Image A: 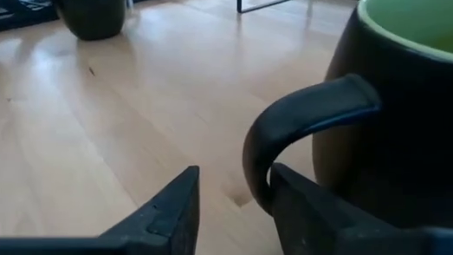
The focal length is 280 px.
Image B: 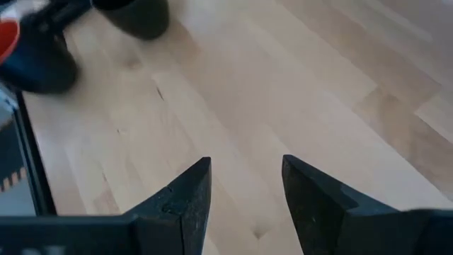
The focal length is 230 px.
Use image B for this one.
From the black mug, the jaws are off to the right as seen in the photo.
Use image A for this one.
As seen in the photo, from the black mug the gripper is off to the left.
